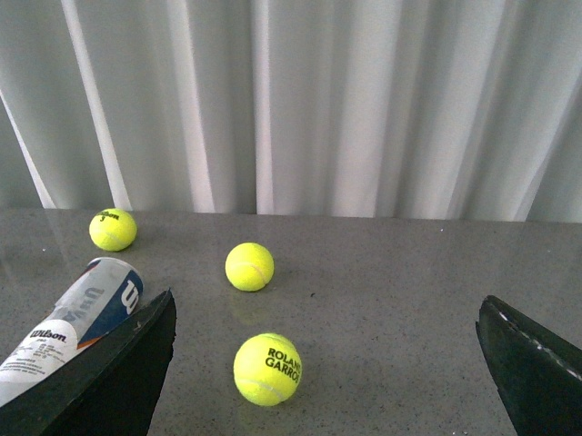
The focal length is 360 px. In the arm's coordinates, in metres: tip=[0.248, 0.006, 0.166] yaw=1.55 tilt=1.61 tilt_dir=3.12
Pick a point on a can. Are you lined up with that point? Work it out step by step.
Can: pixel (105, 292)
Where the gripper would land, going straight down: below the picture
Error right in the picture ≈ -0.223 m
Error up in the picture ≈ 0.245 m
Picture right, in the arm's axes = (cos(yaw), sin(yaw)) = (cos(1.55), sin(1.55)) = (0.021, 1.000)
Picture up, in the arm's axes = (-sin(yaw), cos(yaw)) = (-1.000, 0.021)
Move = error right × picture right + error up × picture up = -0.223 × (0.021, 1.000) + 0.245 × (-1.000, 0.021) = (-0.250, -0.218) m
Goal = tip + move = (0.248, 0.006) + (-0.250, -0.218) = (-0.002, -0.212) m
Distance to move = √((-0.250)² + (-0.218)²) = 0.332 m
Lined up (within 0.02 m)? 0.332 ≥ 0.02, so no
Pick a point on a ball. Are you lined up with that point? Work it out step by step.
Ball: pixel (267, 361)
Where the gripper would land, going straight down: below the picture
Error right in the picture ≈ -0.034 m
Error up in the picture ≈ 0.159 m
Picture right, in the arm's axes = (cos(yaw), sin(yaw)) = (cos(1.55), sin(1.55)) = (0.021, 1.000)
Picture up, in the arm's axes = (-sin(yaw), cos(yaw)) = (-1.000, 0.021)
Move = error right × picture right + error up × picture up = -0.034 × (0.021, 1.000) + 0.159 × (-1.000, 0.021) = (-0.160, -0.031) m
Goal = tip + move = (0.248, 0.006) + (-0.160, -0.031) = (0.088, -0.025) m
Distance to move = √((-0.160)² + (-0.031)²) = 0.163 m
Lined up (within 0.02 m)? 0.163 ≥ 0.02, so no
